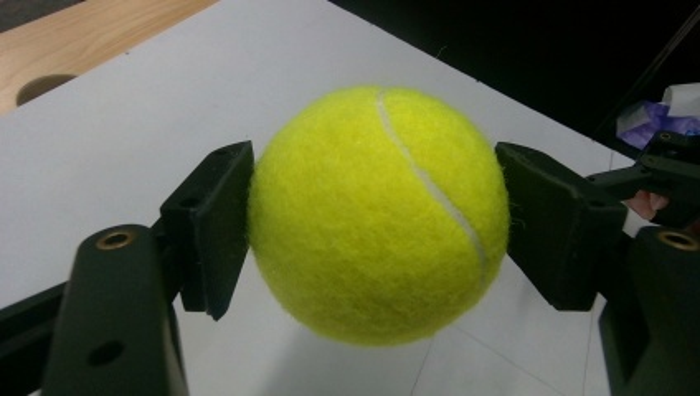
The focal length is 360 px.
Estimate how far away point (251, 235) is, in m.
0.097
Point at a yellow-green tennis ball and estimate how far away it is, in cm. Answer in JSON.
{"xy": [377, 210], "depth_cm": 7.7}
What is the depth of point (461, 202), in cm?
8.0
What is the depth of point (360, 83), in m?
0.325
